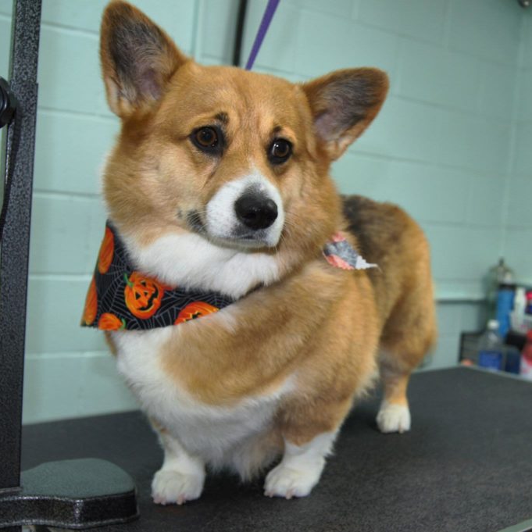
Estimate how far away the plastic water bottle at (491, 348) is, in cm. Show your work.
Endpoints: (493, 319), (489, 369)
Actual size ≈ 22.2 cm
Size in pixels = √((493 - 489)² + (369 - 319)²) = 50 px
Focal length ≈ 680 px
Distance = focal length × actual size / size in pixels = 680 × 22.2 / 50 = 301.9 cm
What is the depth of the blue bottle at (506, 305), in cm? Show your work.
Endpoints: (509, 279), (503, 338)
Actual size ≈ 26.2 cm
Size in pixels = √((509 - 503)² + (338 - 279)²) = 59 px
Distance = focal length × actual size / size in pixels = 680 × 26.2 / 59 = 302.0 cm
